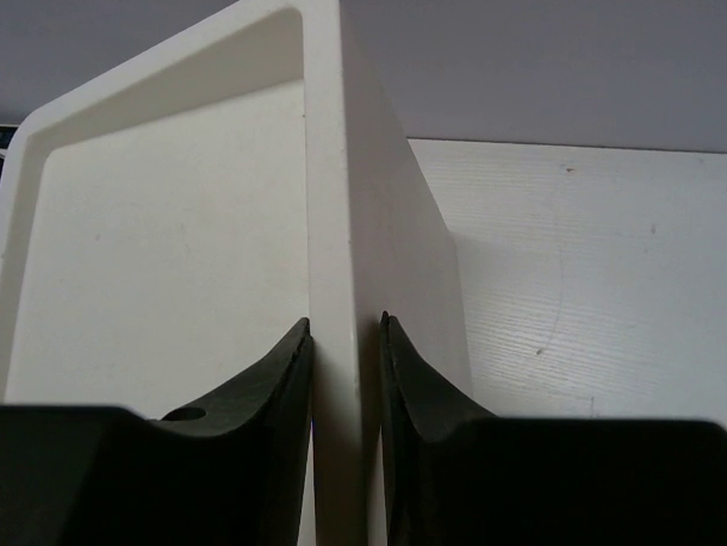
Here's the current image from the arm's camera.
In the real scene, pixel x=349, y=535 and pixel x=467, y=410 are separated by 0.051 m, point to point.
Taking depth into account, pixel x=118, y=95 and pixel x=38, y=137 are 0.062 m apart.
Pixel x=584, y=316 is at a depth of 0.360 m.
Of pixel x=38, y=137 and pixel x=349, y=535, the shallower in depth is pixel x=349, y=535.
The camera sees pixel x=118, y=95 at a depth of 0.206 m.
